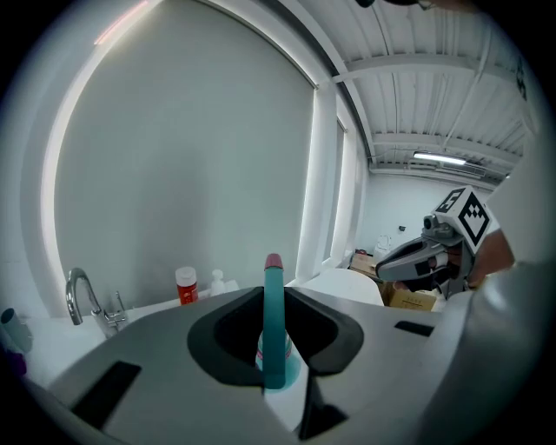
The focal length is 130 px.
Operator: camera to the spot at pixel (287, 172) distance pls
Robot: 93.4 cm
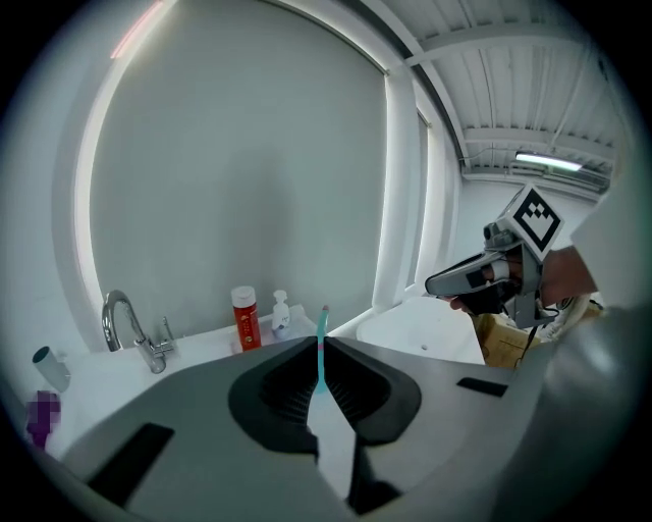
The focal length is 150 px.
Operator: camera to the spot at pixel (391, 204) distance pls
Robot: 113.7 cm
